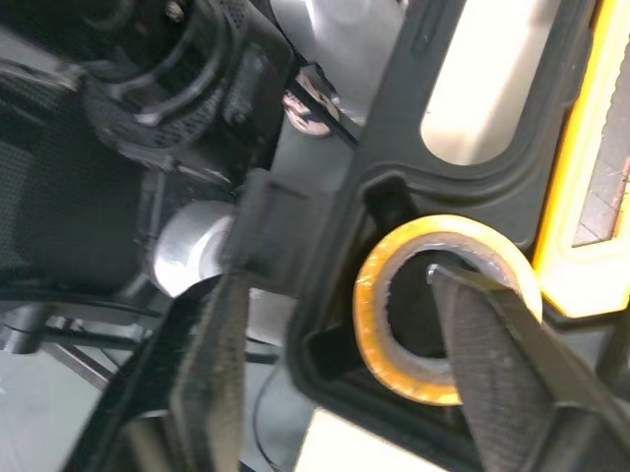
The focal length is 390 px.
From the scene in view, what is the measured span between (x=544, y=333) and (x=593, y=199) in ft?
0.211

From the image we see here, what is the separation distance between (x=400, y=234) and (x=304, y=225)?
0.026 meters

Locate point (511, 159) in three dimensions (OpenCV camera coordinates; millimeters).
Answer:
(53, -21, 104)

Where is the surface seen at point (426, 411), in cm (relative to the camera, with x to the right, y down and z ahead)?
(3.0, 4.7, 10.2)

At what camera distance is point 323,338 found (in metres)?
0.109

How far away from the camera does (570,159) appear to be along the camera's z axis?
108 millimetres

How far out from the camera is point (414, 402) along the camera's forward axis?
104mm

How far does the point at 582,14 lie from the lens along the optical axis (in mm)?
107

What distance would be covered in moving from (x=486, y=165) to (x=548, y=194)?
0.023 metres

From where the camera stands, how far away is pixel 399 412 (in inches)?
4.03

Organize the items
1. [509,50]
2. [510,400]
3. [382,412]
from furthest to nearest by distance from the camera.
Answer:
[509,50], [382,412], [510,400]

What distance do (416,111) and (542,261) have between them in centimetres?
5.5

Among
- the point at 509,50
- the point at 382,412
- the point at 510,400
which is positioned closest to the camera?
the point at 510,400

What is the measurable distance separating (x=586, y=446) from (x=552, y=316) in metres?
0.056

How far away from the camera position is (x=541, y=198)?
0.106 meters

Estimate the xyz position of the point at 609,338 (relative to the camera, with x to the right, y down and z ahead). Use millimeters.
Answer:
(75, 26, 97)

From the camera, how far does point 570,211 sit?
11.0 cm

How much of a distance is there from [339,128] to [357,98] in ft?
0.914

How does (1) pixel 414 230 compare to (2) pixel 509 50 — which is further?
(2) pixel 509 50

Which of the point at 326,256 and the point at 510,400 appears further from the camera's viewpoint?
the point at 326,256

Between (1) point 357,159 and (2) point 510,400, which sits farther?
(1) point 357,159

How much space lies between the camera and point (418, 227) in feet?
0.341

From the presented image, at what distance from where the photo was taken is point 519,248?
105 mm
